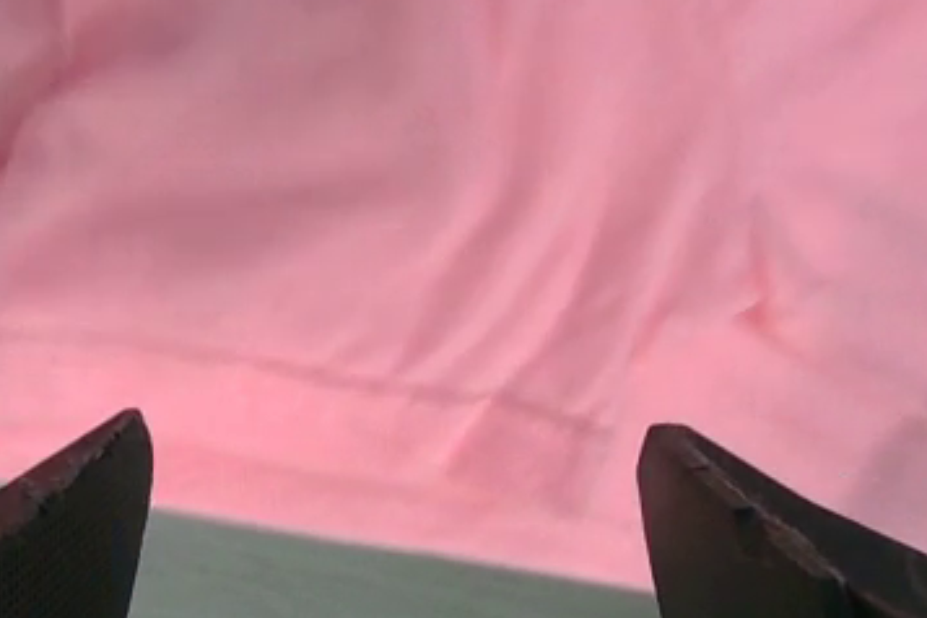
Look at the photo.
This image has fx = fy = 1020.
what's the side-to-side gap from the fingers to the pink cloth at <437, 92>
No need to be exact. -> 7 millimetres to the right
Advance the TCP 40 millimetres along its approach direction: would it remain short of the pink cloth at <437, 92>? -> yes
